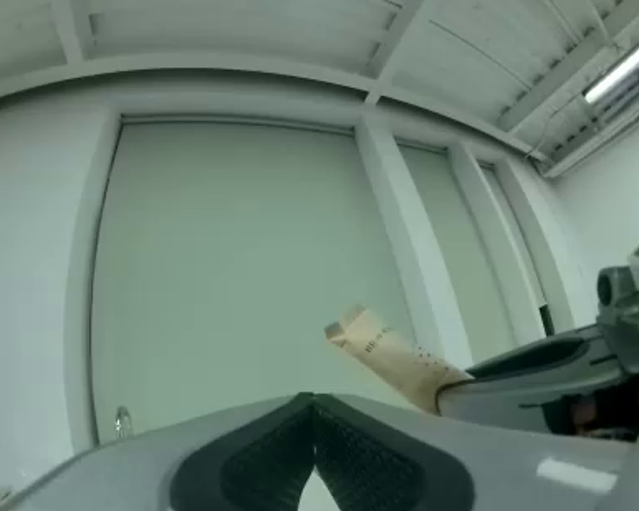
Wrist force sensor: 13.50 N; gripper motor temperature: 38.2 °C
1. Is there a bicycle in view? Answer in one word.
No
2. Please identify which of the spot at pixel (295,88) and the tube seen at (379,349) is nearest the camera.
The tube seen at (379,349).
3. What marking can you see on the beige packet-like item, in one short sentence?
It has dark lettering and a scattering of small dark dots.
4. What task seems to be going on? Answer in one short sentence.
A beige tube-like item is being held by another gripper, seemingly to be moved or handed over.
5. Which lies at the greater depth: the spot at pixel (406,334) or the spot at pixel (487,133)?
The spot at pixel (487,133).
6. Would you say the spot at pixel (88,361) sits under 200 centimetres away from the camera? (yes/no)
Yes.
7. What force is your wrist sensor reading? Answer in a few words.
13.50 N
